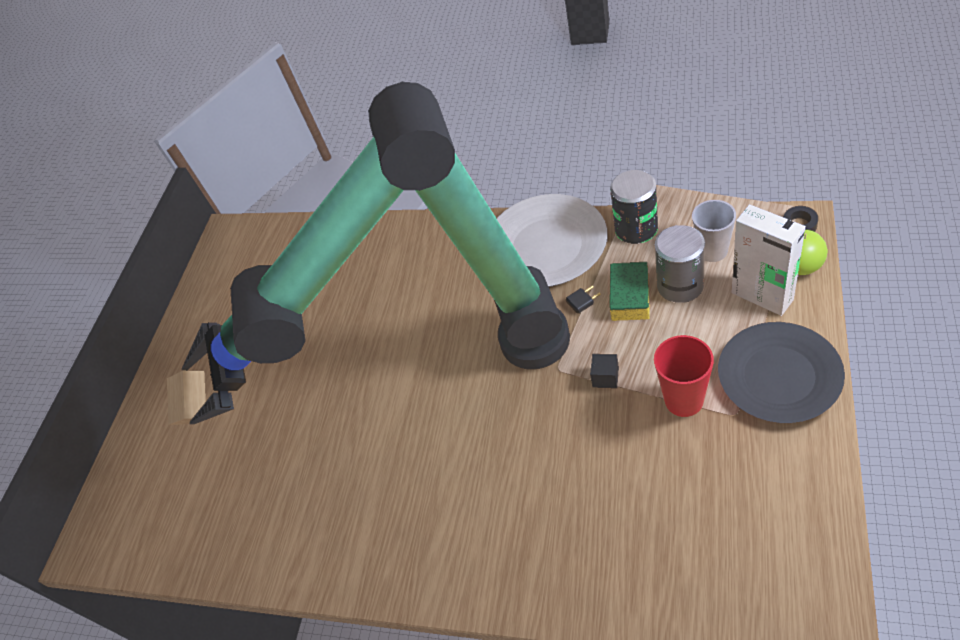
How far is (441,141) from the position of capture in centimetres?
91.3

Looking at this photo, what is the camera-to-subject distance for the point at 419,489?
1.21 m

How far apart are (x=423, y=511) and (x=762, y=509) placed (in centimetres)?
47.0

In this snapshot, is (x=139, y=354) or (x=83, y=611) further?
(x=139, y=354)

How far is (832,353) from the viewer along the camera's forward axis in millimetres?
1182

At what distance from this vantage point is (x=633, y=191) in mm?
1321

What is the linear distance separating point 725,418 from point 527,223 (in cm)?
51.0

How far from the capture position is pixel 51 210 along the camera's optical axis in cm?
333.0

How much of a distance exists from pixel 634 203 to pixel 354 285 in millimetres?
519

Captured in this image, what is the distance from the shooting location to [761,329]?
1231mm

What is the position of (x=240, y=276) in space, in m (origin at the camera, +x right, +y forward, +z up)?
(-0.305, 1.040, 0.055)

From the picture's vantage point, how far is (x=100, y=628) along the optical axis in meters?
2.19

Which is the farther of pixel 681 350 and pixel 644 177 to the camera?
pixel 644 177

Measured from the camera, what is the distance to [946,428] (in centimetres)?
203.8

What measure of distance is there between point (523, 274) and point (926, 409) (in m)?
1.44

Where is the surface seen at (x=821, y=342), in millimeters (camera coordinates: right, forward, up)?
(500, 1197, -33)

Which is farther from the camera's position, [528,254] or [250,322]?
[528,254]
